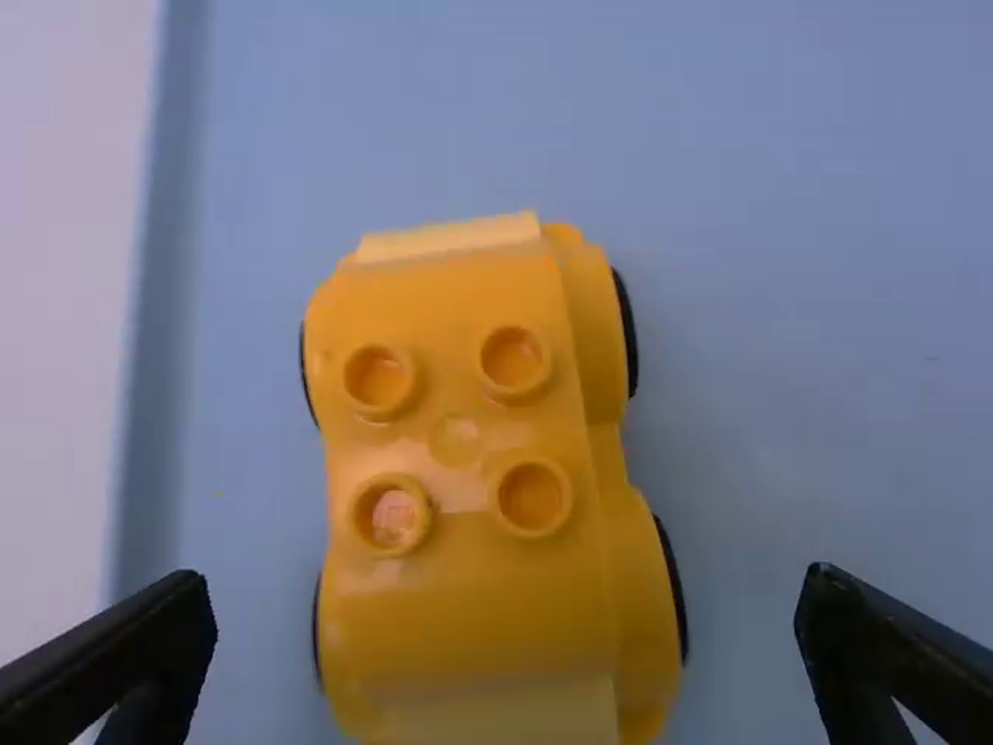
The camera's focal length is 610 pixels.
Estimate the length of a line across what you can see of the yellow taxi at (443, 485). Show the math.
Real size ≈ 4.1 cm
Edge pixels: (330, 491), (627, 476)
Size in the image = √((627 − 330)² + (491 − 476)²) = 297 px
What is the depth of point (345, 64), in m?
0.162
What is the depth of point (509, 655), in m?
0.076
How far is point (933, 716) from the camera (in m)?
0.065
